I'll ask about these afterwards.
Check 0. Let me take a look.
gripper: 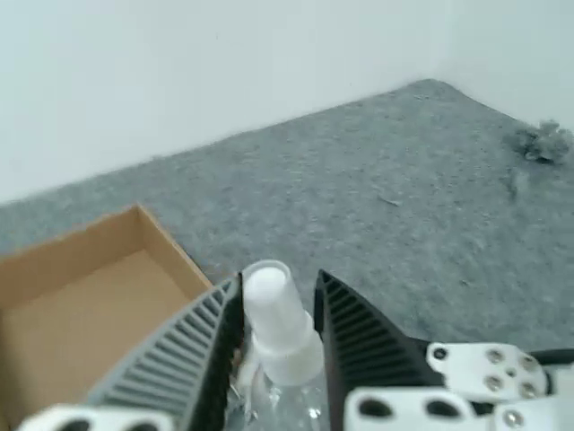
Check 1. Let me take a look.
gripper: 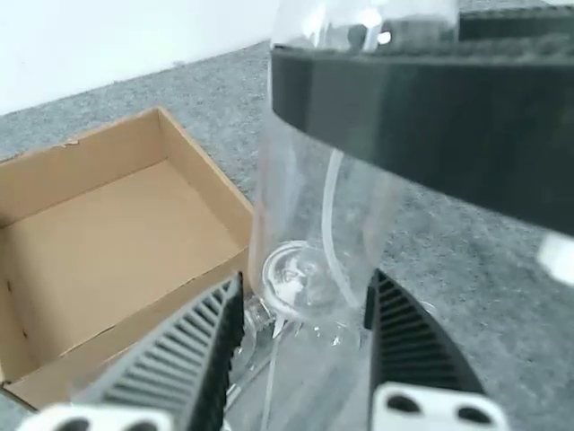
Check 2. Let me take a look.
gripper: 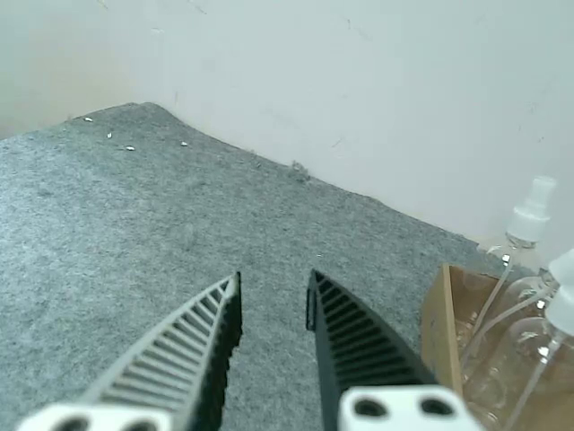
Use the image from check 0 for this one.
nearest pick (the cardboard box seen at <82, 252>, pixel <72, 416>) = Pixel <72, 416>
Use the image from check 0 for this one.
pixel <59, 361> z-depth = 0.297 m
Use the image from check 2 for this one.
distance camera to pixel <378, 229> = 0.378 m
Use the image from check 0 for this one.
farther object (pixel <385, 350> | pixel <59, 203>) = Pixel <59, 203>
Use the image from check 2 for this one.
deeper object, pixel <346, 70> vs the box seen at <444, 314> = Pixel <346, 70>
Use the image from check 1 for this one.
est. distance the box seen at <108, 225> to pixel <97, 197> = 0.032 m
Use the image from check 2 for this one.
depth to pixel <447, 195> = 0.436 m
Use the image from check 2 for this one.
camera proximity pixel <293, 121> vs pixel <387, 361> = Pixel <387, 361>
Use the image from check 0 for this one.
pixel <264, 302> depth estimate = 0.121 m
